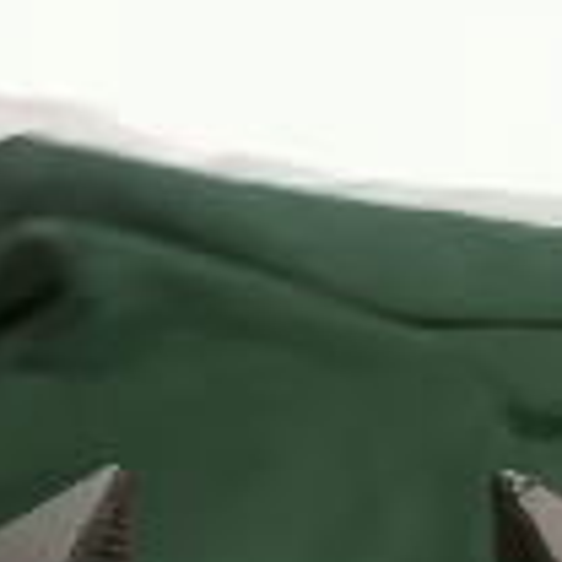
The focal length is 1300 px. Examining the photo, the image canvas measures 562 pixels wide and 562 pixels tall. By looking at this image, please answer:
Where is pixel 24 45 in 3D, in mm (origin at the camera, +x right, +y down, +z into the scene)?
(-76, -70, 390)

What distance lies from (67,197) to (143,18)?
0.066m

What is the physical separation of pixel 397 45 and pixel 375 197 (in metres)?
0.054

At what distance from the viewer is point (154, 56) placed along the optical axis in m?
0.410

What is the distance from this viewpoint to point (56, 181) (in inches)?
15.05

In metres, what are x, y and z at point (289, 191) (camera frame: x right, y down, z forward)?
(0.003, -0.029, 0.424)

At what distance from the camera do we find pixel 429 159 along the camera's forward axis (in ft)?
1.505

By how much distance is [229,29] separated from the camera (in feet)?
1.391

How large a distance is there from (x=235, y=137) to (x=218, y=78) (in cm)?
2.0

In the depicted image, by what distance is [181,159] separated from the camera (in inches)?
16.28

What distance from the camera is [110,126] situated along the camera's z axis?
1.319ft

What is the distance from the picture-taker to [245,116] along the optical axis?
1.394ft

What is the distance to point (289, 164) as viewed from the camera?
43.1 centimetres

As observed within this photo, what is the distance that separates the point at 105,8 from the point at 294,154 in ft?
0.253

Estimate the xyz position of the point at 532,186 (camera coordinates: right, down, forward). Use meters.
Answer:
(0.093, -0.035, 0.480)

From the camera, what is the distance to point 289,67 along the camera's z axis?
1.423ft
